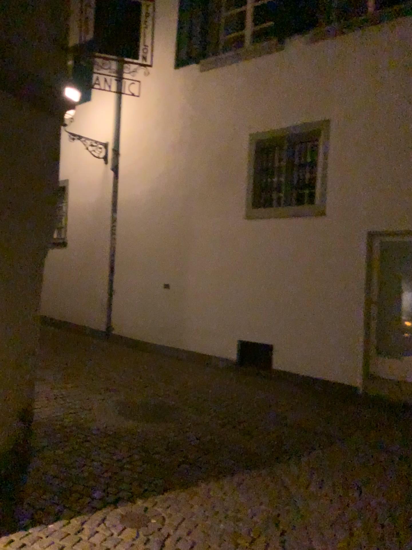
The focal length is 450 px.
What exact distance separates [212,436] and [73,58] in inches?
145

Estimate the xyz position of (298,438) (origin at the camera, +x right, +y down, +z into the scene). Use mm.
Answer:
(934, 1697, 4555)

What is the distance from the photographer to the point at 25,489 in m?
3.15

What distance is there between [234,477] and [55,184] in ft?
9.07

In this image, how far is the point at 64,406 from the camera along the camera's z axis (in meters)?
4.88

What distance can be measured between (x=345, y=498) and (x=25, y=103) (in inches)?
149

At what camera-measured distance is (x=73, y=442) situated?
400cm

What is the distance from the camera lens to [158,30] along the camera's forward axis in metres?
4.24

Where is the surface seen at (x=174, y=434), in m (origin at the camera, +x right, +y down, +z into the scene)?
(-0.31, 1.61, 4.44)

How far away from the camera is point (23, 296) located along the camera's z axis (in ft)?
11.2

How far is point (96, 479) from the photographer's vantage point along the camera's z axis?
341 centimetres

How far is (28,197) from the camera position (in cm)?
342

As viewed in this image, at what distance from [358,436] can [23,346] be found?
3379 mm

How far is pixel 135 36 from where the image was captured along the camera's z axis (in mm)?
3908

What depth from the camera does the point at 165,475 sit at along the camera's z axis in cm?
358

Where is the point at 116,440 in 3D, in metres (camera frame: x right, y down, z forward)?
(-0.82, 1.57, 4.15)
